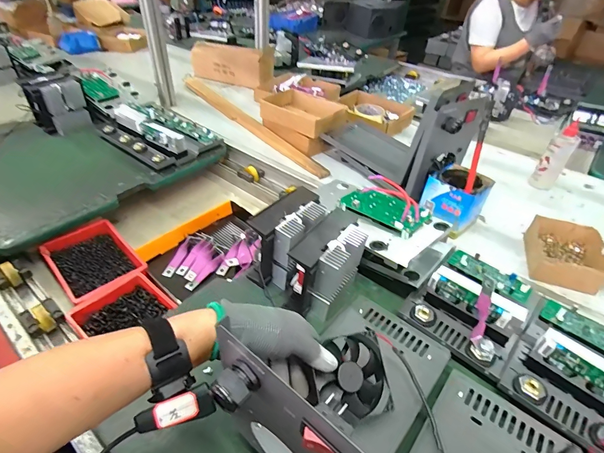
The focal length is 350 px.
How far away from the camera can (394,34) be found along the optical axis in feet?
6.749

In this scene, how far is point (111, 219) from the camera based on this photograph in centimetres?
75.9

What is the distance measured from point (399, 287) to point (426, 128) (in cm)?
31.8

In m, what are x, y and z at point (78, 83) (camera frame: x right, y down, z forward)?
(-0.616, -0.392, 0.929)

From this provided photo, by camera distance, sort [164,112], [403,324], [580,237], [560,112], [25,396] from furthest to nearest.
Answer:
[560,112]
[164,112]
[580,237]
[403,324]
[25,396]

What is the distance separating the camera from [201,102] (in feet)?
3.761

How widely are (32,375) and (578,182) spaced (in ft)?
3.690

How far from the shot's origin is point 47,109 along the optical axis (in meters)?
0.895

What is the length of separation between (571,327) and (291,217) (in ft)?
1.445

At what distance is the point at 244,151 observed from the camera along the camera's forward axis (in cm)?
96.4

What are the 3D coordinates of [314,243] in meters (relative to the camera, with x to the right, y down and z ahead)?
(0.017, 0.024, 0.487)

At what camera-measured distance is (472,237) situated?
730mm

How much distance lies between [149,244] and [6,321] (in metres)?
0.262

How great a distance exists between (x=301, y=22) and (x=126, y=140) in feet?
5.083

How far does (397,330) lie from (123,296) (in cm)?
45.1

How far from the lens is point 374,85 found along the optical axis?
5.250 ft

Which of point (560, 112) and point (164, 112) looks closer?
point (164, 112)

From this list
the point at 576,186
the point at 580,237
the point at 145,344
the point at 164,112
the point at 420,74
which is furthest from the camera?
the point at 420,74

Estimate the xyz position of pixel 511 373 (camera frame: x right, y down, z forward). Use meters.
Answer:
(0.279, 0.197, 0.471)

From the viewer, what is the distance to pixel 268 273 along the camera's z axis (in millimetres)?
563

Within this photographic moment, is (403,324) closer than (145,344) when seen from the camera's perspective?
No

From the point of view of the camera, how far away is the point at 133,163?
0.981m

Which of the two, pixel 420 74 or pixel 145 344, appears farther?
pixel 420 74
